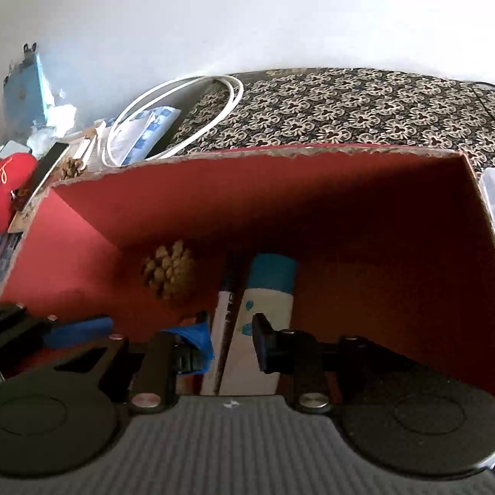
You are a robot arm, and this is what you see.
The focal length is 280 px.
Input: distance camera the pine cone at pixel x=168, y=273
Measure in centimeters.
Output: Roughly 21.3 cm from the viewpoint.
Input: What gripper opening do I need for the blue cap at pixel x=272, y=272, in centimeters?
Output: Roughly 3.5 cm.
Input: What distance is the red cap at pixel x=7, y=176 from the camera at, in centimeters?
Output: Roughly 44.7 cm.
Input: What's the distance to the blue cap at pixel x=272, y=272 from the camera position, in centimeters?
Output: Around 21.2 cm.
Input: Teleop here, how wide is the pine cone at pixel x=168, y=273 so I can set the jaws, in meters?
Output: About 0.044 m.
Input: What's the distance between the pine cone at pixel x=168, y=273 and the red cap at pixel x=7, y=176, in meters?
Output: 0.519 m
